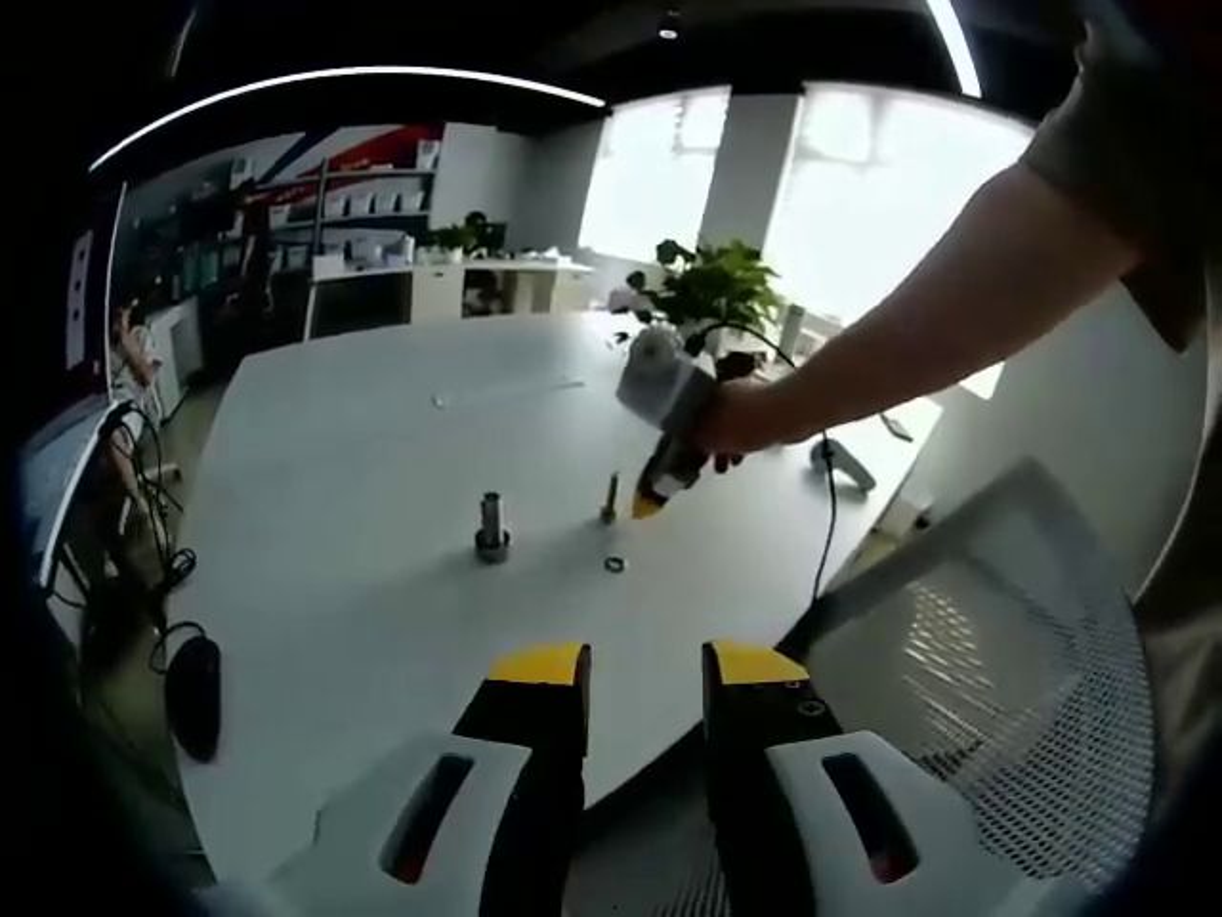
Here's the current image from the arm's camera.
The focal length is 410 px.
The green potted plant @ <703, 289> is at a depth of 0.97 m.
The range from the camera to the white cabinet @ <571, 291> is 3.24 m.
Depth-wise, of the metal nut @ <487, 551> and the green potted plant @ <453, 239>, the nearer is the metal nut.
